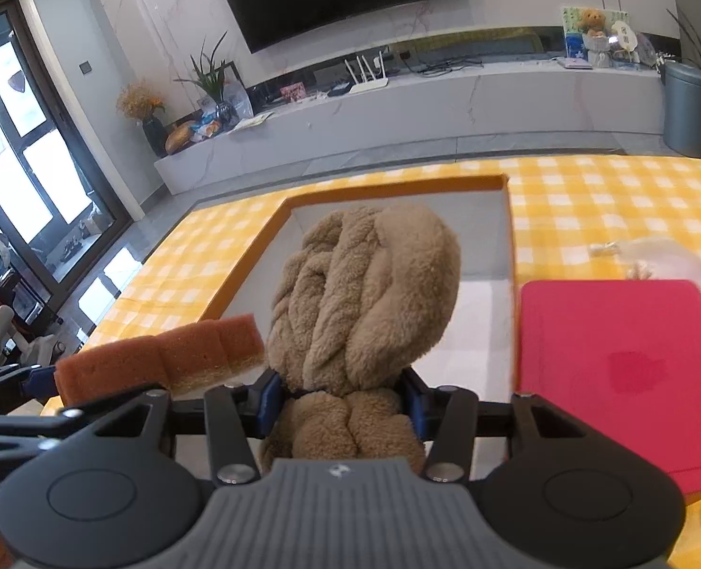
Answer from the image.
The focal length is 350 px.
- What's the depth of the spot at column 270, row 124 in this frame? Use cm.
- The spot at column 270, row 124 sits about 180.0 cm away.
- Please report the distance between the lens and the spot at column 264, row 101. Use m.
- 1.974 m from the camera.
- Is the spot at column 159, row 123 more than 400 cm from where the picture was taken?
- no
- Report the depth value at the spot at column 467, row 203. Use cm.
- Close to 29.2 cm.
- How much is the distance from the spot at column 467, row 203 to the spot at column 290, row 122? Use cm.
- About 172.5 cm, straight-line.
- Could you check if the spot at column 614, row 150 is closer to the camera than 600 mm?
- no
